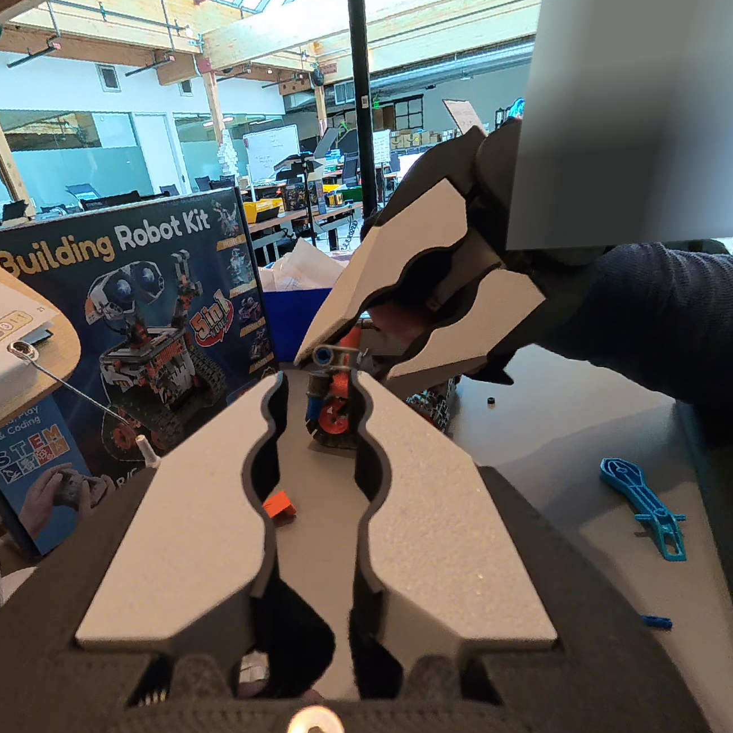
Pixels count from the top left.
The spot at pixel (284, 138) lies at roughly 502.2cm from the camera.
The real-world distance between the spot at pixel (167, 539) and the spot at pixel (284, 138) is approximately 556.0cm.
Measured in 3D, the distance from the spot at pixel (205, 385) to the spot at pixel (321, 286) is 21.3cm.
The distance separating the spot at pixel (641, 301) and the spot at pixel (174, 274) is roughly 36.2cm.
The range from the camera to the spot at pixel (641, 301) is 31.6cm.
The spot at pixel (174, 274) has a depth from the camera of 40.8cm.
